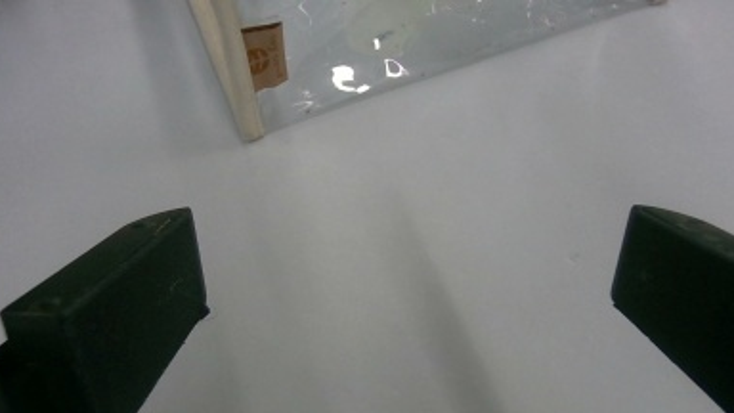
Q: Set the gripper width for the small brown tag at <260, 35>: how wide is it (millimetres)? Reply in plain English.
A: The small brown tag at <260, 35> is roughly 15 millimetres across.
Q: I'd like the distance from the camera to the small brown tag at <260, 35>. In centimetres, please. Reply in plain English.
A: The small brown tag at <260, 35> appears at a camera distance of 16.8 centimetres.
